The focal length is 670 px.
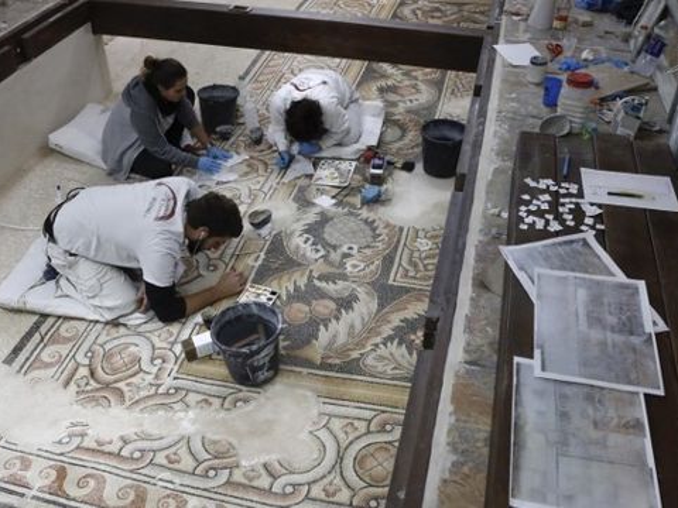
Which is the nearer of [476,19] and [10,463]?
[10,463]

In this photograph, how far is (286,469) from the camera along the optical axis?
201cm

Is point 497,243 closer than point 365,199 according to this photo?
Yes

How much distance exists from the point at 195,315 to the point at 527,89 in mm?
1516

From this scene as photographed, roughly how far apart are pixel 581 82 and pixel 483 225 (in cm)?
85

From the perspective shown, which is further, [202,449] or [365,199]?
[365,199]

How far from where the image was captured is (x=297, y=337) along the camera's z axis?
96.3 inches

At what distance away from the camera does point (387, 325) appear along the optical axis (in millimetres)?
2500

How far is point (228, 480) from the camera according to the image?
1987mm

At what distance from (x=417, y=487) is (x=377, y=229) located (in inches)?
71.0

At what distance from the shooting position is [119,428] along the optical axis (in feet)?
7.01

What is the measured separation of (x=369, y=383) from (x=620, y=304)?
1.04 meters

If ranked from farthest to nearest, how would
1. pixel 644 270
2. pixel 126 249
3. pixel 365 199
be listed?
pixel 365 199
pixel 126 249
pixel 644 270

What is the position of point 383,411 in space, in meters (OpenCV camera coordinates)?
(0.15, 0.52, 2.19)

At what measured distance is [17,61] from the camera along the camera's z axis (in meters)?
3.20

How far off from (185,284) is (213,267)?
0.14m

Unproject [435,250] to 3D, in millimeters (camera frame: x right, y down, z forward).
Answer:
(412, -15, 2839)

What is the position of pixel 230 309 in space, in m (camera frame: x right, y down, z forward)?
(-0.37, 0.19, 2.28)

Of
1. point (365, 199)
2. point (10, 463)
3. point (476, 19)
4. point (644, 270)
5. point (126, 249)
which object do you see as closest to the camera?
point (644, 270)

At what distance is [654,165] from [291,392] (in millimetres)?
1323

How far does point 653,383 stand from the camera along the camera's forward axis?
1.26 meters

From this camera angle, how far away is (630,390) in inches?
49.1

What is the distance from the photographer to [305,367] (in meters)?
2.34
